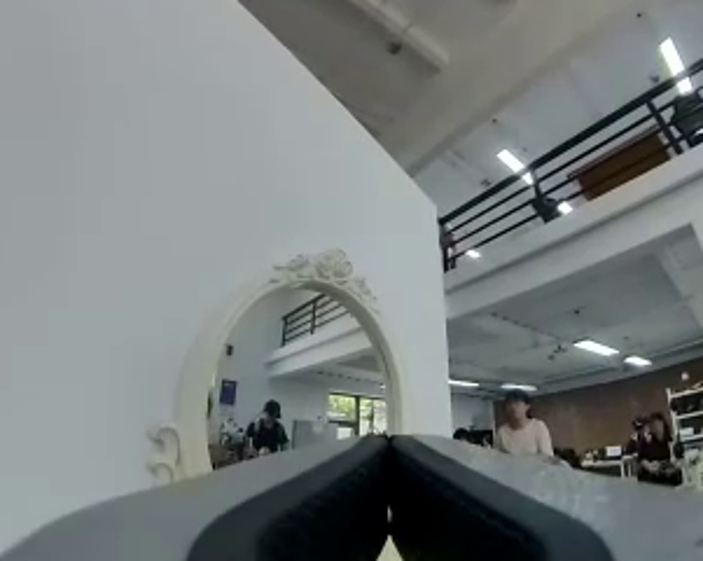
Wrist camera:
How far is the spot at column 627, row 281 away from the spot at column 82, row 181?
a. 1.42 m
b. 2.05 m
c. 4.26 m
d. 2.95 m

c

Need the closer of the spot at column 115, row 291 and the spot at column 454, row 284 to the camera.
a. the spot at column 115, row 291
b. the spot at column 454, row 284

a

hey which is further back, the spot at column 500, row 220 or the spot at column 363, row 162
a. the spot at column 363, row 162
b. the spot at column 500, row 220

b

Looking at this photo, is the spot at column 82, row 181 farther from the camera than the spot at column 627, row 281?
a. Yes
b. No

b

